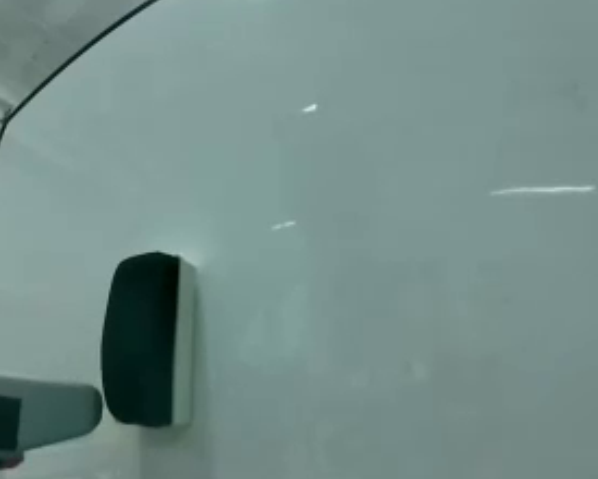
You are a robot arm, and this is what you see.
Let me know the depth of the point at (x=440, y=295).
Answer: approximately 0.162 m
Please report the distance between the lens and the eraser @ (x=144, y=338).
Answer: approximately 0.170 m
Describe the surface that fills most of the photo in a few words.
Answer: a glossy, pale whiteboard-like surface
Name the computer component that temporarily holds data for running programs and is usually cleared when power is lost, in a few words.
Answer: RAM (random-access memory)
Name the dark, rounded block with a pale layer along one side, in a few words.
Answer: a board eraser
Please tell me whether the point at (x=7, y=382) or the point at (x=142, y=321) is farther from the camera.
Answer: the point at (x=142, y=321)
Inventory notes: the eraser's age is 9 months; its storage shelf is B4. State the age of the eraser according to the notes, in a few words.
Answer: 9 months
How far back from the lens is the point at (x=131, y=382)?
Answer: approximately 0.161 m
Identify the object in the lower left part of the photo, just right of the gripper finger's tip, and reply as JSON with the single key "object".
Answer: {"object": "whiteboard eraser"}
